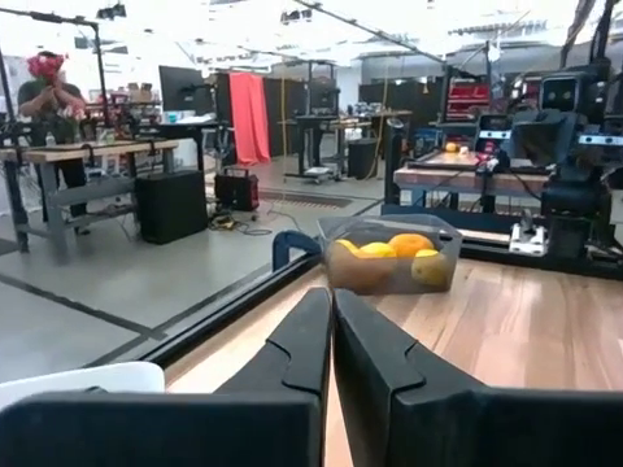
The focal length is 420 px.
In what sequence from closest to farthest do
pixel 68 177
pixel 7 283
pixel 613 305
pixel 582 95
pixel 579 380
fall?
pixel 579 380
pixel 582 95
pixel 613 305
pixel 7 283
pixel 68 177

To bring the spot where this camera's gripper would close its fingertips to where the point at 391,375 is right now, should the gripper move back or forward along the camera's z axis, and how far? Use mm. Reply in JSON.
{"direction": "back", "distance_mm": 47}

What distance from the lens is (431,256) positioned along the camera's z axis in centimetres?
59.2

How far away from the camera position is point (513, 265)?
706 millimetres

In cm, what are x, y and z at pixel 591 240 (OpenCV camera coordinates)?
(43.5, 1.1, 66.7)

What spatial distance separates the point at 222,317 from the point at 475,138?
0.449 m

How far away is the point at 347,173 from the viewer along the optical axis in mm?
5992

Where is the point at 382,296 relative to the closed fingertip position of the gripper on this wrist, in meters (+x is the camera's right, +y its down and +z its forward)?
(0.093, 0.068, 0.483)

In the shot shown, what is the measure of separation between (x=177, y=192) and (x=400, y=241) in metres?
3.385

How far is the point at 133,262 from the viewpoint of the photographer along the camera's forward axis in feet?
10.569

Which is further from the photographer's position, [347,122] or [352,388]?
[347,122]

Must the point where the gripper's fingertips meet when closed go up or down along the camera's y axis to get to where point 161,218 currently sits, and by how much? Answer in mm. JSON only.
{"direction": "up", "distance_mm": 150}

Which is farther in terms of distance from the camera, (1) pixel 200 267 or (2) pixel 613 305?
(1) pixel 200 267

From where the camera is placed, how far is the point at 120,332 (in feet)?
7.268

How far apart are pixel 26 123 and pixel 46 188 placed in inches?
23.71

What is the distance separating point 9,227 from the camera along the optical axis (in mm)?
4180

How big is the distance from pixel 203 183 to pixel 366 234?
344.9cm

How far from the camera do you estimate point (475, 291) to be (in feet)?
1.990

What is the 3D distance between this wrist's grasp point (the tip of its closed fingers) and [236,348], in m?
0.379

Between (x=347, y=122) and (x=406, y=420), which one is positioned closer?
(x=406, y=420)

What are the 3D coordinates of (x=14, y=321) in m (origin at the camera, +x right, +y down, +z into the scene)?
(-1.702, 0.503, 2.322)

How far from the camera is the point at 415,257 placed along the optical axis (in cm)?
58.9

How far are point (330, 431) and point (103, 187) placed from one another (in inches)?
146.90

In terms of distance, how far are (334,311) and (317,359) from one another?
2.4cm

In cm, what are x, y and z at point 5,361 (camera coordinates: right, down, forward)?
(-147.1, 61.6, 194.2)

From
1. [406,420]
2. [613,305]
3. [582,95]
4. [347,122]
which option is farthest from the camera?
[347,122]

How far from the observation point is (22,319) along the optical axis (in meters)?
2.339
